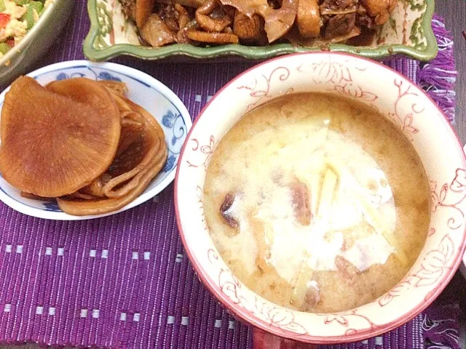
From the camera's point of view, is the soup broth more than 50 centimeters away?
no
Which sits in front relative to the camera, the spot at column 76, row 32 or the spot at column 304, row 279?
spot at column 304, row 279
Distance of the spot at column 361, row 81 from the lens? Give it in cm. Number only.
30.1
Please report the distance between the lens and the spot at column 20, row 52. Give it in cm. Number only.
36.0
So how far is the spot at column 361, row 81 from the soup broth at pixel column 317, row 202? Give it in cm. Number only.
5.7
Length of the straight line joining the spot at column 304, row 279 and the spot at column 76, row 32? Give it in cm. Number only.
20.1
